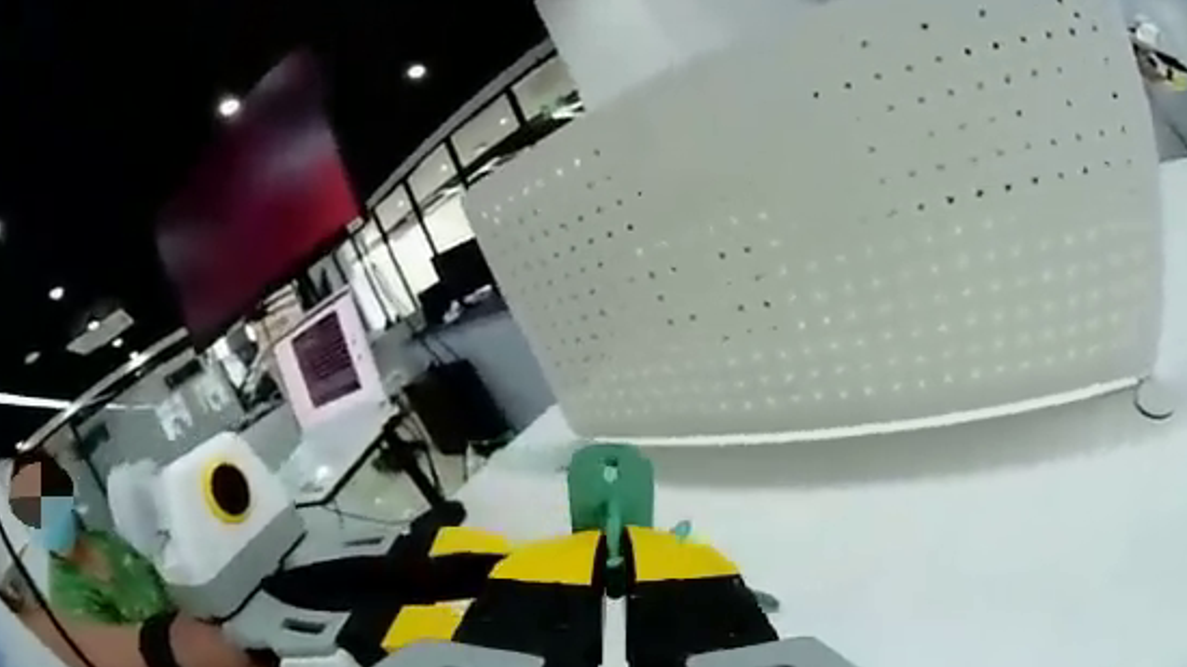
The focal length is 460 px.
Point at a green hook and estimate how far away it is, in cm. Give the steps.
Location: (611, 488)
Edge pixels: (570, 506), (655, 506)
Span in the image = 655 - 570 = 85 px
Real span ≈ 2.5 cm
Depth = focal length · real span / span in the image = 460 · 2.5 / 85 = 13.5 cm
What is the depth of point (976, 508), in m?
0.238
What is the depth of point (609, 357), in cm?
52.4
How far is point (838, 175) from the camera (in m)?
0.309
